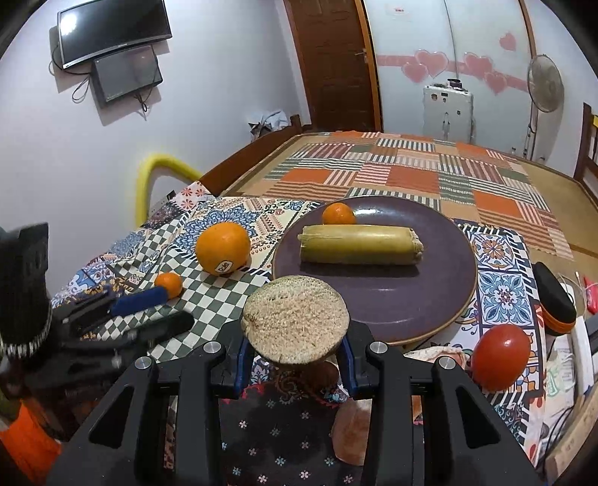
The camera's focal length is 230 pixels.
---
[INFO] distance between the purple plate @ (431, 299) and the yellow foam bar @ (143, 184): 1.369 metres
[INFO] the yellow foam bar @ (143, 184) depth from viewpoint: 1.059 metres
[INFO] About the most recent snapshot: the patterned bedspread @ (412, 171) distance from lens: 0.750 metres
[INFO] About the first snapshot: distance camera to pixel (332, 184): 0.760 metres
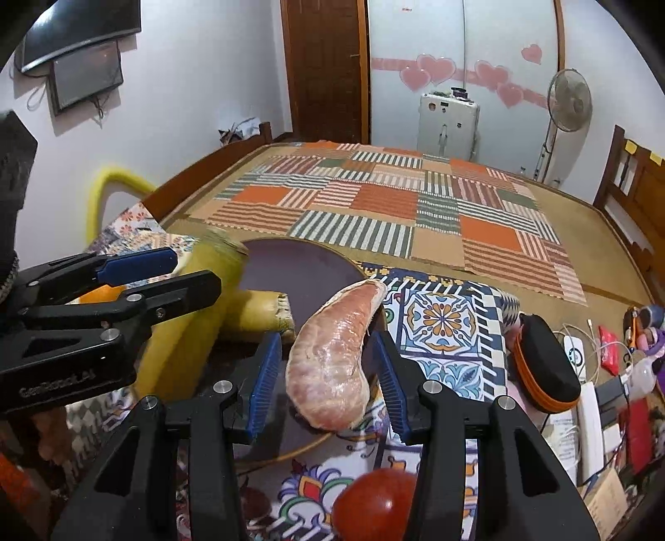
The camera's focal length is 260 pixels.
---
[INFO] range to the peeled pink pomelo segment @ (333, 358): 0.133 metres
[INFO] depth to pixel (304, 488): 0.109 metres
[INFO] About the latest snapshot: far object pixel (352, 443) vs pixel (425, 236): pixel (425, 236)
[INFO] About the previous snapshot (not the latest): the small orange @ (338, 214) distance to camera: 0.233 metres
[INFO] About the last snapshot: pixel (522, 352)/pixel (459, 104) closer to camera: pixel (522, 352)
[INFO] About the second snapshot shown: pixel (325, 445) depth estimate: 0.130 metres
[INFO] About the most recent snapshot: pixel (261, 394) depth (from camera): 0.079 metres
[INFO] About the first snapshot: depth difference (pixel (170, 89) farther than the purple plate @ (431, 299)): 0.895 metres
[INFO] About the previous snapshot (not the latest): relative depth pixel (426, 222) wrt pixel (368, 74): -1.708 metres
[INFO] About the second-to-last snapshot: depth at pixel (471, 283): 0.153 metres
